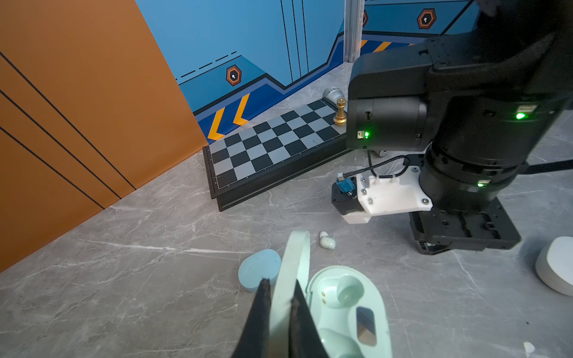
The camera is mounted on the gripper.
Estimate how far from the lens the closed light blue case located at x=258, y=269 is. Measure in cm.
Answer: Relative to the camera, the closed light blue case located at x=258, y=269 sits at a depth of 26.4 centimeters.
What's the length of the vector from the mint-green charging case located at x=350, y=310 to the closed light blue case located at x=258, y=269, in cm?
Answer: The Euclidean distance from the mint-green charging case located at x=350, y=310 to the closed light blue case located at x=258, y=269 measures 18.2 centimeters.
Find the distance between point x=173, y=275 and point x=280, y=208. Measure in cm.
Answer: The 3D distance between point x=173, y=275 and point x=280, y=208 comes to 19.0 centimeters.
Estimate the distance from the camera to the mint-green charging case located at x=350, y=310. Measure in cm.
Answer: Relative to the camera, the mint-green charging case located at x=350, y=310 sits at a depth of 10.2 centimeters.
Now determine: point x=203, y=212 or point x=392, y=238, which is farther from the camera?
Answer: Between point x=203, y=212 and point x=392, y=238, the greater distance from the camera belongs to point x=203, y=212.
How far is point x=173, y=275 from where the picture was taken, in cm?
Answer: The depth of point x=173, y=275 is 30.8 centimeters.
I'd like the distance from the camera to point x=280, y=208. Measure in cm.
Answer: Seen from the camera, point x=280, y=208 lies at a depth of 35.1 centimeters.
